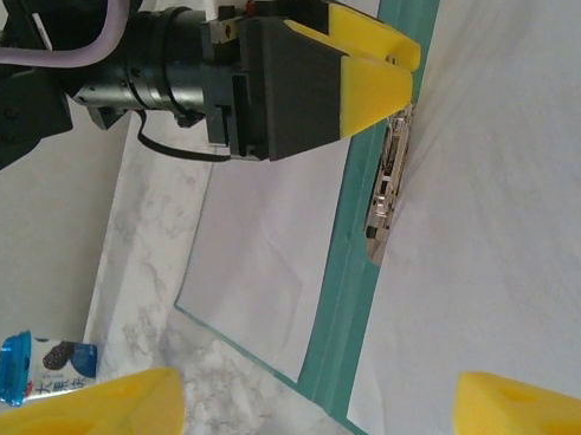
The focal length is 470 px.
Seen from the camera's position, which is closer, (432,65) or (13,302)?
(432,65)

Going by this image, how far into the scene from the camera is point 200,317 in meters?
0.472

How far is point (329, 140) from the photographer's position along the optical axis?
20.2 centimetres

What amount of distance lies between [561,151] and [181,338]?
40.5 cm

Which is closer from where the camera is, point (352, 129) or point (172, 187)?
point (352, 129)

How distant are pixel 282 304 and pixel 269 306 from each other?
0.018m

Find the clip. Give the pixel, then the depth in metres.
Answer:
(387, 180), 0.294 metres

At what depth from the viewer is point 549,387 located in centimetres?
20.5

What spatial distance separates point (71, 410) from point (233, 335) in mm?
353

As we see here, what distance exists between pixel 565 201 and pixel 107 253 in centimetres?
67.7

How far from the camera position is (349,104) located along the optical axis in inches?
7.65

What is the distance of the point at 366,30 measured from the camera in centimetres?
27.4

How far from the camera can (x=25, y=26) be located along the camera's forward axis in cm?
23.7

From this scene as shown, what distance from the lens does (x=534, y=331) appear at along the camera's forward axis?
214mm

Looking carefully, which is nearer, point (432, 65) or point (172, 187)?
point (432, 65)

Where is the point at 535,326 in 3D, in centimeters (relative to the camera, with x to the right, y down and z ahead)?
(11.6, 5.2, 21.4)

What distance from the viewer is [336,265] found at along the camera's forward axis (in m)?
0.328

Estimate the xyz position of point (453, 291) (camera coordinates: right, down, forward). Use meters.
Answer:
(0.090, 0.041, 0.251)
